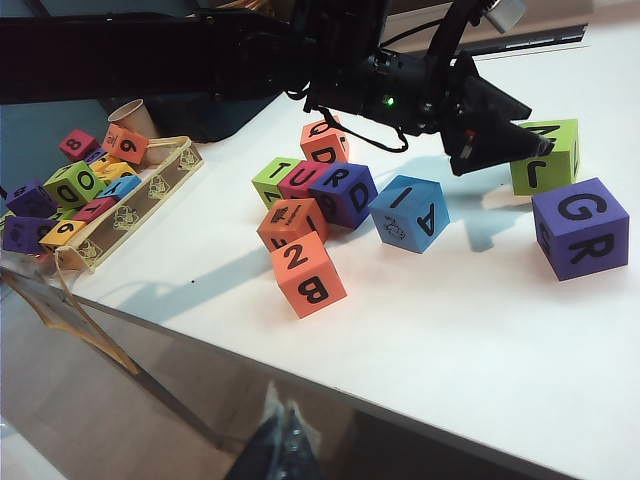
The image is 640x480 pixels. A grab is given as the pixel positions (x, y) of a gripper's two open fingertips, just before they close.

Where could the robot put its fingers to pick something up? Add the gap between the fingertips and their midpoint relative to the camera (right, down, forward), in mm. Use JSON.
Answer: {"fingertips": [[277, 295], [344, 261]], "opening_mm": 73, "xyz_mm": [-14, 38, 437]}

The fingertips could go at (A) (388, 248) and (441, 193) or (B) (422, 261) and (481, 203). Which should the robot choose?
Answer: A

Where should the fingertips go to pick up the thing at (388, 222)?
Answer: [[369, 225], [455, 206]]

